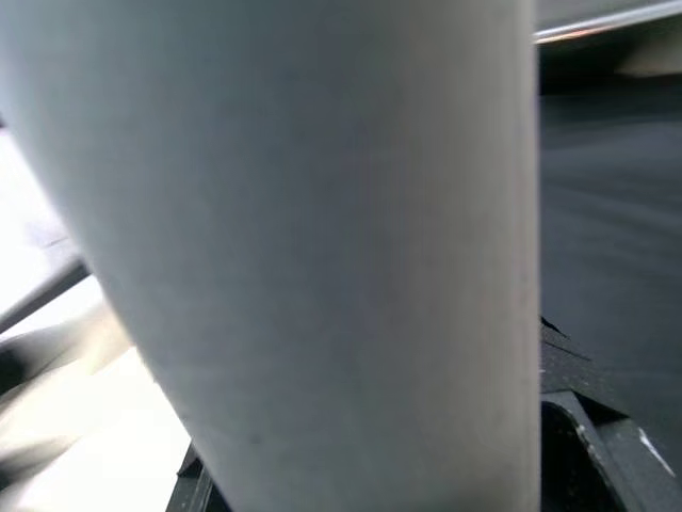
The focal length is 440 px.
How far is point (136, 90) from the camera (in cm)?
4.3
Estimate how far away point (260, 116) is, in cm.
4.5
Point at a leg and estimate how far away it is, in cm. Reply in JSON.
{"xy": [309, 245], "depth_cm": 4.9}
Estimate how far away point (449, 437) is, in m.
0.061
